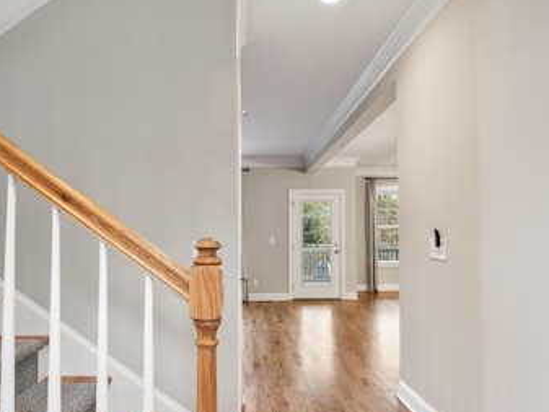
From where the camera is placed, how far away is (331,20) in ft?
10.8

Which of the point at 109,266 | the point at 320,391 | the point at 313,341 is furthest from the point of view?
the point at 313,341

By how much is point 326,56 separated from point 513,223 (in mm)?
2193

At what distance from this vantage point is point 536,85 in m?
2.03

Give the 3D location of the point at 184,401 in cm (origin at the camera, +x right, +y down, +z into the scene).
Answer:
(-41, 89, 230)

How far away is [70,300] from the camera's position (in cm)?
232

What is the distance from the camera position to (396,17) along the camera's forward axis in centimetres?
329

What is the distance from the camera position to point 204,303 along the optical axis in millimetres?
1284

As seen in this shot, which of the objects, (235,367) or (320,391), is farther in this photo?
(320,391)

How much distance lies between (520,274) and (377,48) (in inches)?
86.8

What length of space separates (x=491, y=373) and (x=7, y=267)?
2074mm

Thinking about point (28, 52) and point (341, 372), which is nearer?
point (28, 52)

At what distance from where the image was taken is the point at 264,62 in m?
4.04

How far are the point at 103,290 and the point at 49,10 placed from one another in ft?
5.54

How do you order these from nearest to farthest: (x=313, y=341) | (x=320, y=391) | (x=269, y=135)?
1. (x=320, y=391)
2. (x=313, y=341)
3. (x=269, y=135)

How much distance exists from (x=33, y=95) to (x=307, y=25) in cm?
179

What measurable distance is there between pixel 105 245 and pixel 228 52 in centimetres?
132

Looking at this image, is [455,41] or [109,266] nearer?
[109,266]

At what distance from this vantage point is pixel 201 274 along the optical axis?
4.19ft

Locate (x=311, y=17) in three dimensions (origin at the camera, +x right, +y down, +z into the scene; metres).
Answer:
(0.23, -1.17, 3.25)

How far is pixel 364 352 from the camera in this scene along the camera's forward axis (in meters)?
5.04

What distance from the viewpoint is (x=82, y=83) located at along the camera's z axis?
237 cm

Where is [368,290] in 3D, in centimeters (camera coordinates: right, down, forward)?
(179, 163, 981)
